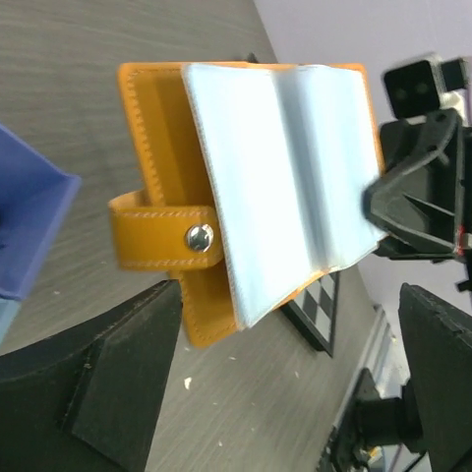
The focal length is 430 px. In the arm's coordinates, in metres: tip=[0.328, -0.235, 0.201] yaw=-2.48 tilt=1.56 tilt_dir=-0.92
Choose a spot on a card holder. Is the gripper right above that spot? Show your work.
Card holder: at (155, 213)
Where the gripper would land: (242, 304)
Error right in the picture ≈ -0.041 m
Error up in the picture ≈ 0.018 m
Picture right, in the arm's axes = (cos(yaw), sin(yaw)) = (cos(-2.48), sin(-2.48)) = (-0.789, -0.614)
Picture up, in the arm's axes = (-sin(yaw), cos(yaw)) = (0.614, -0.789)
Move = error right × picture right + error up × picture up = -0.041 × (-0.789, -0.614) + 0.018 × (0.614, -0.789) = (0.043, 0.011) m
Target = tip + move = (0.328, -0.235) + (0.043, 0.011) = (0.371, -0.224) m
Distance to move = √(0.043² + 0.011²) = 0.044 m
Lined up (within 0.02 m)? 0.044 ≥ 0.02, so no
